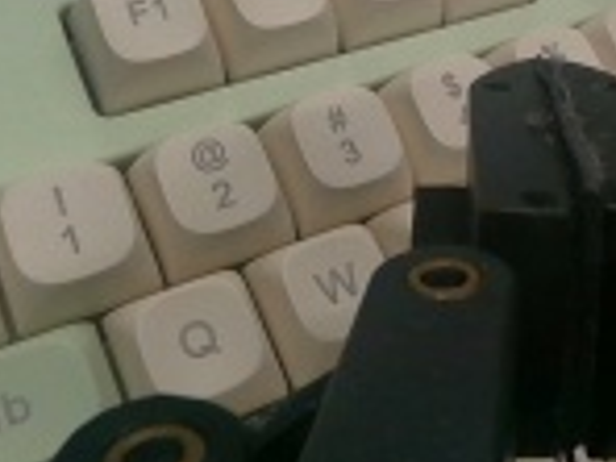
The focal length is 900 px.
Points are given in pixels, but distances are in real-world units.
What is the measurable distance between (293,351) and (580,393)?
4.8 centimetres

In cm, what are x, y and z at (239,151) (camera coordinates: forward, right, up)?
(12.1, -0.9, 1.1)

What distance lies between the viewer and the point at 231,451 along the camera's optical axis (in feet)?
0.199

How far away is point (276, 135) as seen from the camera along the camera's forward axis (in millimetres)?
125

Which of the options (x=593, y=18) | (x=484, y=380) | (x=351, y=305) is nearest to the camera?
(x=484, y=380)

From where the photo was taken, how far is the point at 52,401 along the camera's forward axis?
0.350ft

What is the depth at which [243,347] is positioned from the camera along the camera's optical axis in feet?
0.371

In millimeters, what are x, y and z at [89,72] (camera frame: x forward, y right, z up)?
(133, -31, 23)

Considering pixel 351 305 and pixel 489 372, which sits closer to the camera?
pixel 489 372

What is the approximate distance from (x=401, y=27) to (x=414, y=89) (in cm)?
1.7

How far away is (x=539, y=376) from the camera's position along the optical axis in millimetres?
75

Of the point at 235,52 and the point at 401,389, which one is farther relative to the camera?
the point at 235,52

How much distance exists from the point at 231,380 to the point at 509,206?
0.163ft

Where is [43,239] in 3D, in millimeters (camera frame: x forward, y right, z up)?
(113, -31, -1)

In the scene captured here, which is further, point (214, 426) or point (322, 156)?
point (322, 156)

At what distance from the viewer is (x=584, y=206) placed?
7.2cm

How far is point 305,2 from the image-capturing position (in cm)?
13.2

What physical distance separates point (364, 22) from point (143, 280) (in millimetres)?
51

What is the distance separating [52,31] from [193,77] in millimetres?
22

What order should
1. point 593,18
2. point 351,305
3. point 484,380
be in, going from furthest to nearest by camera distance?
point 593,18
point 351,305
point 484,380

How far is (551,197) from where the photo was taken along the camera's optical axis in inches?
2.89

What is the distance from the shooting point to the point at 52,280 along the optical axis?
0.366 ft
